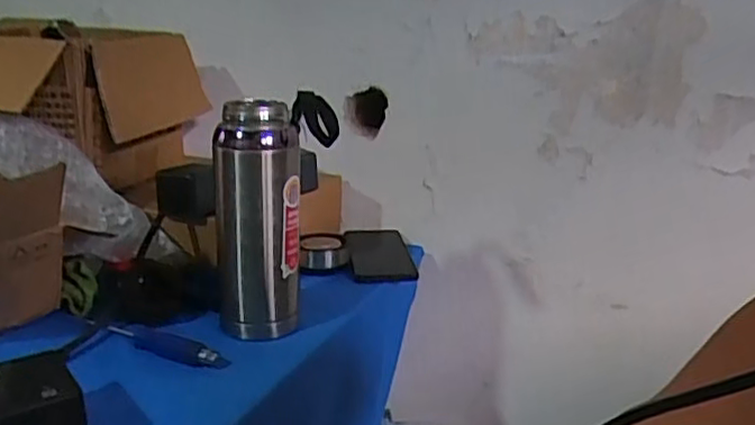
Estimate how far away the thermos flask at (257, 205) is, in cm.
66.1
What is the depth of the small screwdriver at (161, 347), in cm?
62.9
